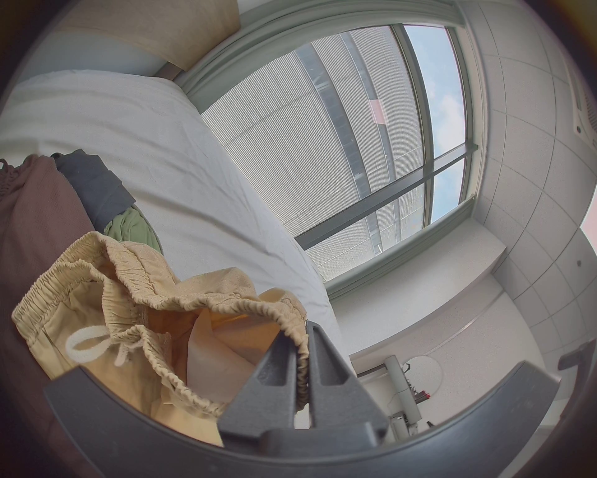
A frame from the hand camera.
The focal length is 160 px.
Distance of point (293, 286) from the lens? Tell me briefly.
About 78 cm from the camera.
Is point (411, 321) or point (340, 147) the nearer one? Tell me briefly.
Point (340, 147), it seems.
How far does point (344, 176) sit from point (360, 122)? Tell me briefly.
Approximately 46 cm.
